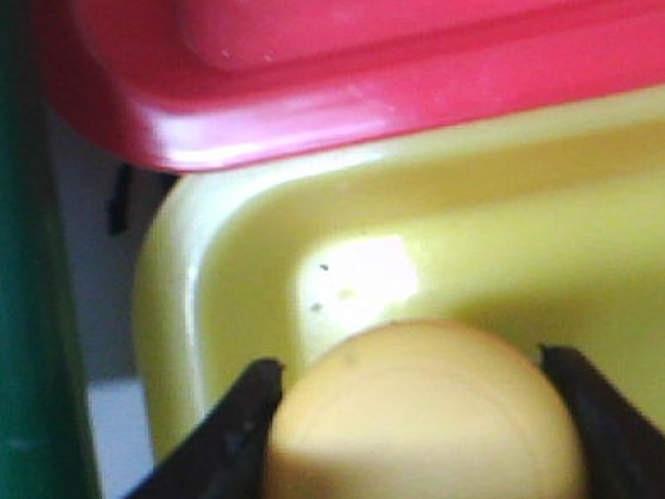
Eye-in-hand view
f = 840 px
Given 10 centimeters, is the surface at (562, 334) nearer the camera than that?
no
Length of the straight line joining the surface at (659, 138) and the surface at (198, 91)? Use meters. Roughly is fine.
0.09 meters
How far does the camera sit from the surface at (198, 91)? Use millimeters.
168 millimeters
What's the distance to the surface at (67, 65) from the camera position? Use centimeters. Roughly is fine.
16 centimeters
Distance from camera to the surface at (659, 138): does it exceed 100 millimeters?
yes
